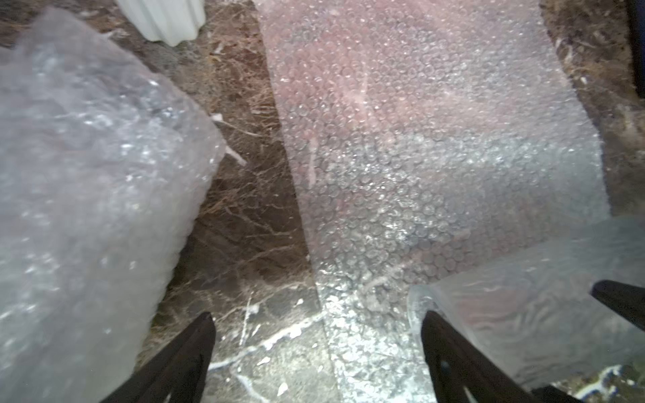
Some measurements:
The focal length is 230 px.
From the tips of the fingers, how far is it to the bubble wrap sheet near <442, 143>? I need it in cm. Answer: 18.7 cm
